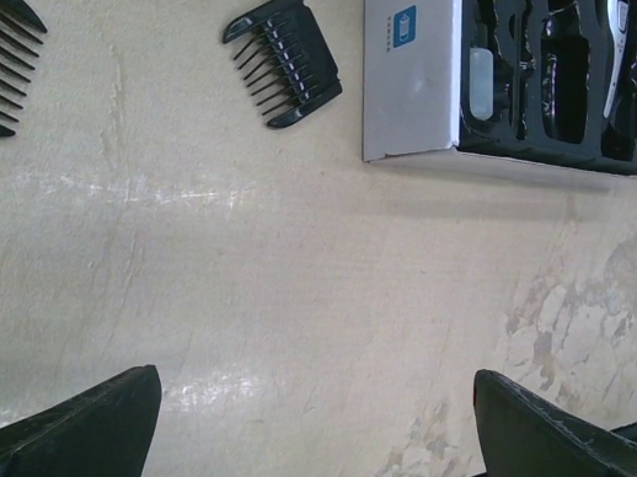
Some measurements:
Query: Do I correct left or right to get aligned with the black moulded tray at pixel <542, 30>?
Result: That's right.
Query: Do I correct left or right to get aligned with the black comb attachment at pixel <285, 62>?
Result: That's left.
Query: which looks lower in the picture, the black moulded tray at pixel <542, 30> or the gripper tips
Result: In the picture, the gripper tips appear lower than the black moulded tray at pixel <542, 30>.
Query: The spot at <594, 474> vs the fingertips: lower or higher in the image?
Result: The spot at <594, 474> is lower in the image.
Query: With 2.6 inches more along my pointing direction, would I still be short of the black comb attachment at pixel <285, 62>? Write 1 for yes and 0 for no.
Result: 1
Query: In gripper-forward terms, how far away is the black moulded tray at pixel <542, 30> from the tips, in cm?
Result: 21.1 centimetres ahead.
